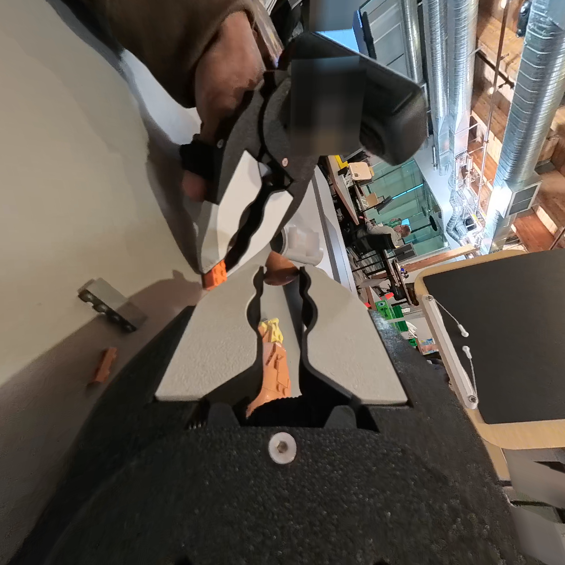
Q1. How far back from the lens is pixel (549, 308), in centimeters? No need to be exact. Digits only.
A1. 44

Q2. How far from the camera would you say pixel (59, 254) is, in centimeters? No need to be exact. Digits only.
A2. 12

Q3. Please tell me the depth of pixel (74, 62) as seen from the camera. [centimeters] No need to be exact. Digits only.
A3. 16

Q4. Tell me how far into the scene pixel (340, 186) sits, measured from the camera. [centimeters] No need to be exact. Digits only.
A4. 251

